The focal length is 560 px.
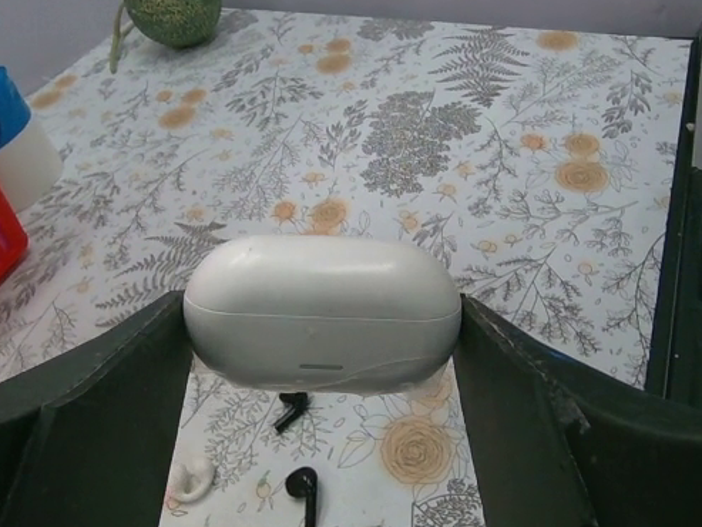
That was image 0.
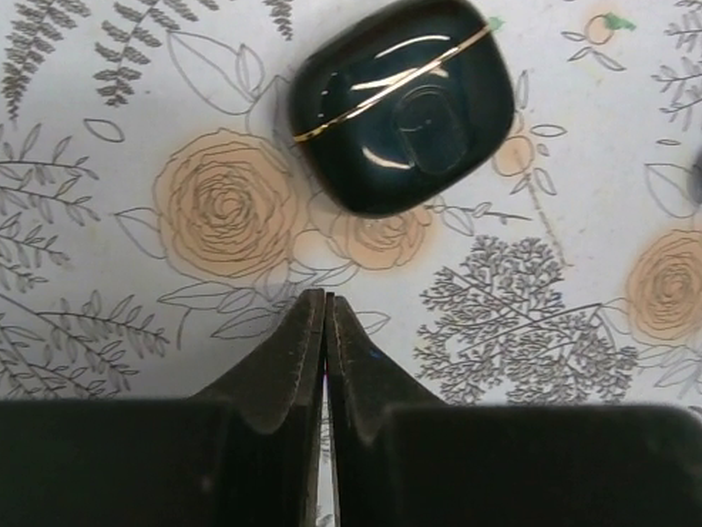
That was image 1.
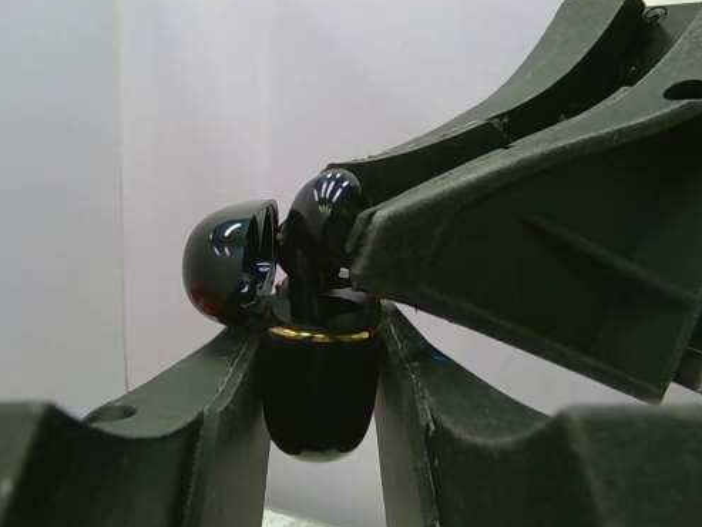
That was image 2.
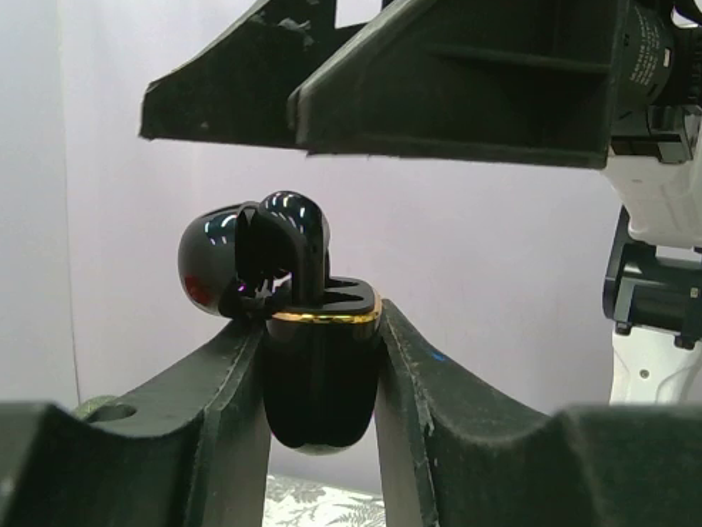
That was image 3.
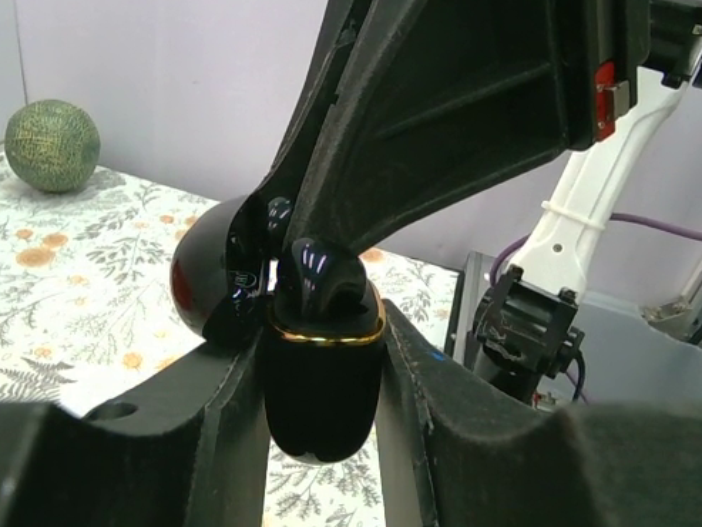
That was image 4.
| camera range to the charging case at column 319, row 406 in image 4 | 4 inches |
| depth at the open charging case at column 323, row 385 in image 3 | 4 inches |
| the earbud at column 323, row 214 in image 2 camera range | 4 inches |
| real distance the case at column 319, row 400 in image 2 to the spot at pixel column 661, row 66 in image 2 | 4 inches |
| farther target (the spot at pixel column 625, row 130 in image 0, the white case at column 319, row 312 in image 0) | the spot at pixel column 625, row 130 in image 0 |
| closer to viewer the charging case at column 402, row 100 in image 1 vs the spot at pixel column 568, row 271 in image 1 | the charging case at column 402, row 100 in image 1 |
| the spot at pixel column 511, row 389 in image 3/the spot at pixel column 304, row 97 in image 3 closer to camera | the spot at pixel column 304, row 97 in image 3 |
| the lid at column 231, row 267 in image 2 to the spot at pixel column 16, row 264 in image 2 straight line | 28 inches |
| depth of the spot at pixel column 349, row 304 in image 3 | 5 inches |
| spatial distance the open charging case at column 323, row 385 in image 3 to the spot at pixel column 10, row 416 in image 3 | 3 inches |
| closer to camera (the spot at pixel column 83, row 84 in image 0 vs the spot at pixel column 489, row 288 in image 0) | the spot at pixel column 489, row 288 in image 0 |
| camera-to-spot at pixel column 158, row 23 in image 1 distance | 5 inches |
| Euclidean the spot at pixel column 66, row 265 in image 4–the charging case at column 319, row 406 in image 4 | 24 inches |
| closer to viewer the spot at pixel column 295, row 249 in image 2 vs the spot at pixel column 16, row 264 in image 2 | the spot at pixel column 295, row 249 in image 2 |
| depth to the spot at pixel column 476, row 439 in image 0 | 5 inches |
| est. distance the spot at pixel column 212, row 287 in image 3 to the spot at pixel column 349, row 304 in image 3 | 1 inch |
